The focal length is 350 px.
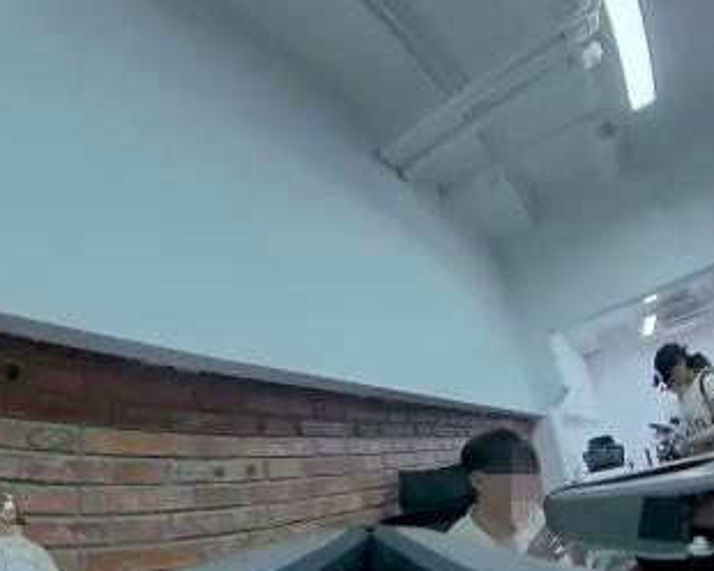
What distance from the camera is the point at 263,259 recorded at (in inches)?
37.17

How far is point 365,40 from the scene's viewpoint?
1.71 meters

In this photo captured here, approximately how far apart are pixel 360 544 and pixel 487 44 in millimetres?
2498

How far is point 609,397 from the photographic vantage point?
4500 mm

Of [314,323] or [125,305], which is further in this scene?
[314,323]

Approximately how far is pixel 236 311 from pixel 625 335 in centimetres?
600.0

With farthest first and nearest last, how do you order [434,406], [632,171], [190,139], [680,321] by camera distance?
[680,321] > [632,171] > [434,406] > [190,139]

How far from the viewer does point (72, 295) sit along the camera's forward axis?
20.77 inches

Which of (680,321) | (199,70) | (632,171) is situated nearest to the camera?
(199,70)

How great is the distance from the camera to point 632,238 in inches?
100.55

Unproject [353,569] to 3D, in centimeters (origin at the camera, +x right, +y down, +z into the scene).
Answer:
(-0.2, 8.1, 7.8)

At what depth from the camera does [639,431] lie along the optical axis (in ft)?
13.14

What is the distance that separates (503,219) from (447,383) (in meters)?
2.16

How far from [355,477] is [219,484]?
46.2 cm

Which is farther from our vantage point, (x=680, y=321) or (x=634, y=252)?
(x=680, y=321)

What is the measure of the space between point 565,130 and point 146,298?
264.1cm

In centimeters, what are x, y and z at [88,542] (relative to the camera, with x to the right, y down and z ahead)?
(-50.4, 43.9, 43.0)

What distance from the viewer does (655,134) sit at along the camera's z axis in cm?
259.2

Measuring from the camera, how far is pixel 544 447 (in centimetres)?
239.5

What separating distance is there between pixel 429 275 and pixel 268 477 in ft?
4.28

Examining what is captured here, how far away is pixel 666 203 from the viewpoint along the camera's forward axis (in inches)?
95.07

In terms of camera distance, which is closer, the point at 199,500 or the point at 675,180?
the point at 199,500

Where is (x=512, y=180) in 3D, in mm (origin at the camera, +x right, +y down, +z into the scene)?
(1262, -900, 2736)
